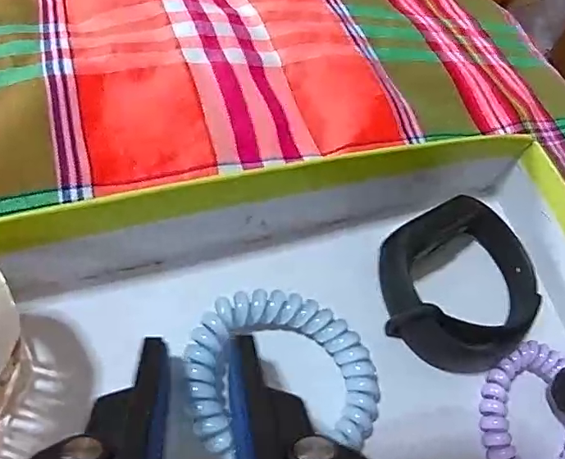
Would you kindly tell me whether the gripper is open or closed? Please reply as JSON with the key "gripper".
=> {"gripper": "open"}
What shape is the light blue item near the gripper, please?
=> It is a ring formed from a coiled spiral.
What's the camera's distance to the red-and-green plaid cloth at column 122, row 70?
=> That's 16.8 centimetres.
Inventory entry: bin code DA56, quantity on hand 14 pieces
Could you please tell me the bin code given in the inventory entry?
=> The bin code is DA56.
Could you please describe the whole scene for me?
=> A shallow box with a white interior and a bright rim holds a few small items, including spiral coil bands and a black wristband. Behind it is a colorful checked fabric, and dark gripper fingers reach in from the bottom of the view.
